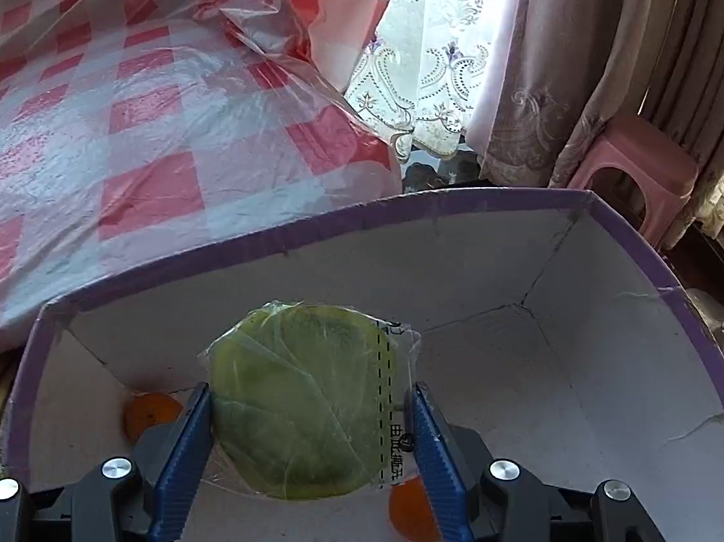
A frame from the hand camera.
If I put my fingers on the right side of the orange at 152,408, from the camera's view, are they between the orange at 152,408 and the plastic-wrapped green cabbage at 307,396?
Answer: yes
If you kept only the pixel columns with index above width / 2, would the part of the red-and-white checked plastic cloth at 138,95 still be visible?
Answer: no
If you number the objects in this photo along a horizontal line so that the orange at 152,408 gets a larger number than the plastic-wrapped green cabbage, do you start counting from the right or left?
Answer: right
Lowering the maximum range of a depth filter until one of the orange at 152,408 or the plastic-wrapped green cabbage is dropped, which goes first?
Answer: the orange
